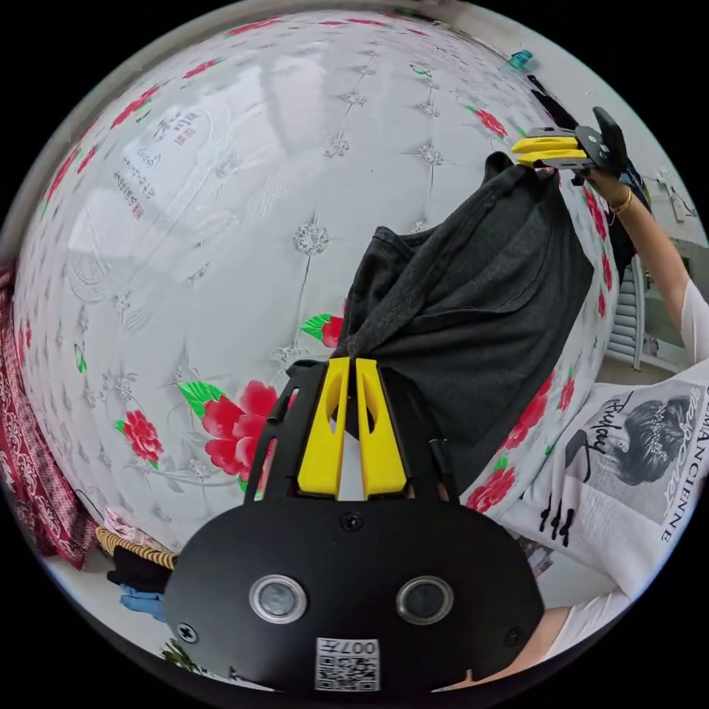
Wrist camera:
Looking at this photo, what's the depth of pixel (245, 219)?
0.163 metres
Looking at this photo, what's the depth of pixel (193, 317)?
0.171 metres
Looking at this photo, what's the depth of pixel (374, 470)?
0.065 metres
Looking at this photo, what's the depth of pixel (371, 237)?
0.191 metres
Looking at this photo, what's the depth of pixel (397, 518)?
0.046 metres
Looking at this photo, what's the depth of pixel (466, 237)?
0.199 metres
